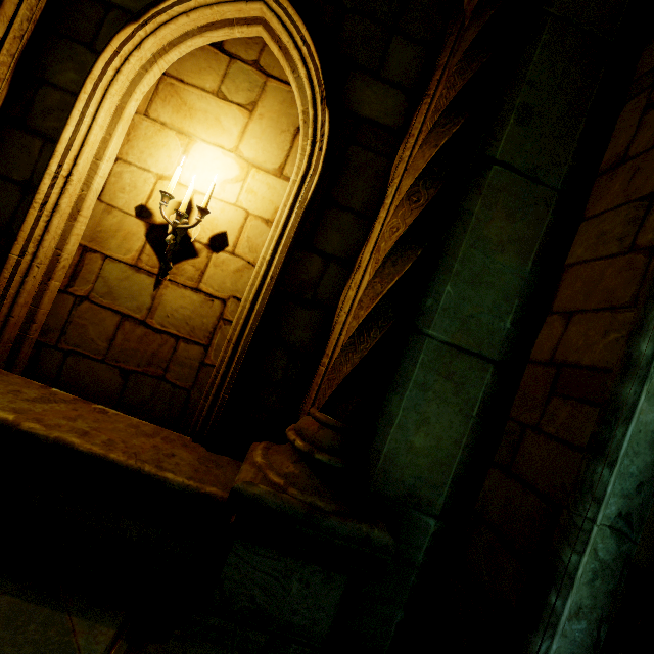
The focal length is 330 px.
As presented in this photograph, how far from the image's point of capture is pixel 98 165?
2930 mm

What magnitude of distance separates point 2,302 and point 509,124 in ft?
14.1

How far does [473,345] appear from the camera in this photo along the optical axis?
7.96 ft

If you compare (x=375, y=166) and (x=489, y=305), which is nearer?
(x=489, y=305)

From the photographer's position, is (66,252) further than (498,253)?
Yes

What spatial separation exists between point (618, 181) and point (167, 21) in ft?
12.4

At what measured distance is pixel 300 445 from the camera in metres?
2.41

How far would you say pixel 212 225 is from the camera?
3.08 meters

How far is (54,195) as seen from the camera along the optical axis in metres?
2.79

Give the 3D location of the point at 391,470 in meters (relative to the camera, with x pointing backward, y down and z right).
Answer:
(-2.37, 1.04, 0.47)

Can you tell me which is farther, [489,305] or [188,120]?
[188,120]

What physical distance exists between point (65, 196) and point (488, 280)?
3.54 meters

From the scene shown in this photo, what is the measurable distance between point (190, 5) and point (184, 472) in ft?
12.9

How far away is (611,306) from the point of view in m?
1.81

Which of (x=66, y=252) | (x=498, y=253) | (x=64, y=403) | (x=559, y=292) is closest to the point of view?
(x=559, y=292)

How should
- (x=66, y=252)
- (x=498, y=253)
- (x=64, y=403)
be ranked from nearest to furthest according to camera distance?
1. (x=498, y=253)
2. (x=64, y=403)
3. (x=66, y=252)

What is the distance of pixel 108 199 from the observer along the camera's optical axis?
119 inches

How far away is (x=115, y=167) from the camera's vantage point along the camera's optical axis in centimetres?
303

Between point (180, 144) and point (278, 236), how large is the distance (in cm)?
133

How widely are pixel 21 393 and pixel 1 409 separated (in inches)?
13.2

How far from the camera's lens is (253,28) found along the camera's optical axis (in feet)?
10.0

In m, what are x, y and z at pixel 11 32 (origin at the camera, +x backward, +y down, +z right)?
(-2.70, -2.43, -2.60)

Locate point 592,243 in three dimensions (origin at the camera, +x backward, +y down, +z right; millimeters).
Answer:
(-2129, -542, 1726)
